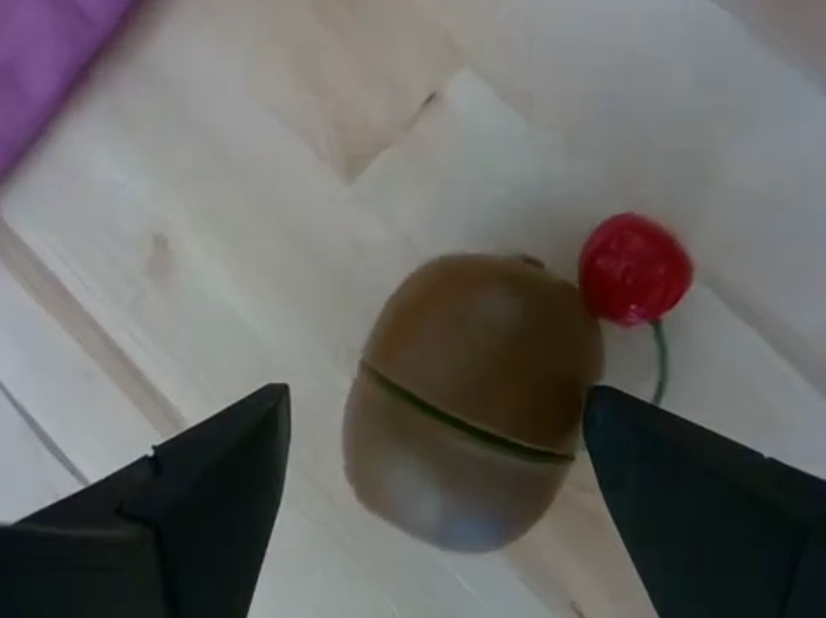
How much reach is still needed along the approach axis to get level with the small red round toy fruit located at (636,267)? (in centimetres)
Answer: 2.3 cm
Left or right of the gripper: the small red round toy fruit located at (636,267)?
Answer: right
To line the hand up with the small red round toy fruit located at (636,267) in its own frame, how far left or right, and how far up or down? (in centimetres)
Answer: right: 4.4 cm; up: 2.2 cm
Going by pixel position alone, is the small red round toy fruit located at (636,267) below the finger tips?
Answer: no
